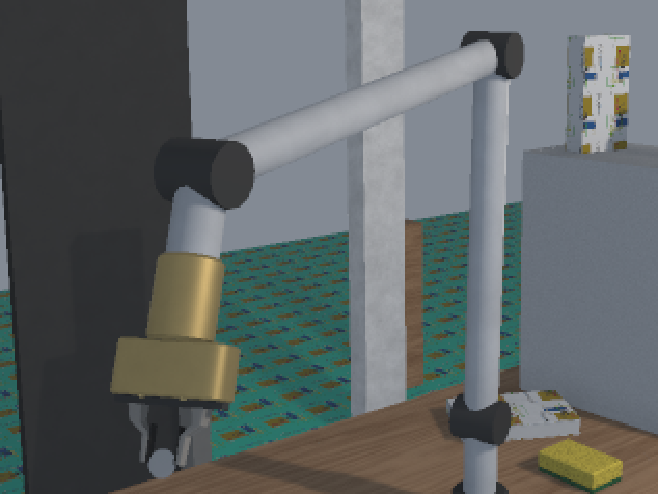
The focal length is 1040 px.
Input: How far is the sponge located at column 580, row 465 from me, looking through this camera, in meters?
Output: 1.36 m
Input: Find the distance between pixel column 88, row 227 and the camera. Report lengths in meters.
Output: 2.84 m
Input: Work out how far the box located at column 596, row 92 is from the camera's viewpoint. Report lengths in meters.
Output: 1.58 m
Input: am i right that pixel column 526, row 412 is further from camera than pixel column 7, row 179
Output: Nope
